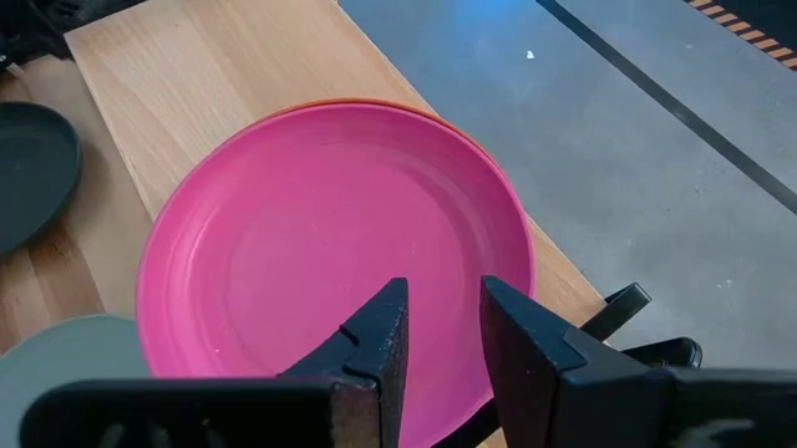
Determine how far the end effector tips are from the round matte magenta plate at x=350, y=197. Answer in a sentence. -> I'd put it at 0.143 metres.
